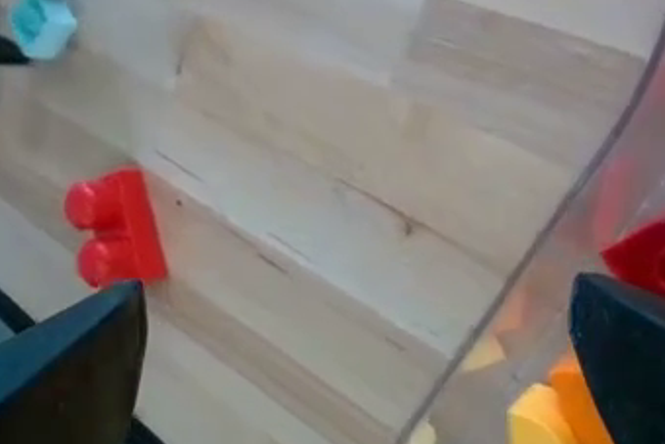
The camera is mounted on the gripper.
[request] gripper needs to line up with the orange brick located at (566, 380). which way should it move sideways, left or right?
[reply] Right
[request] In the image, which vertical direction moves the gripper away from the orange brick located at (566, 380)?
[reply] Up
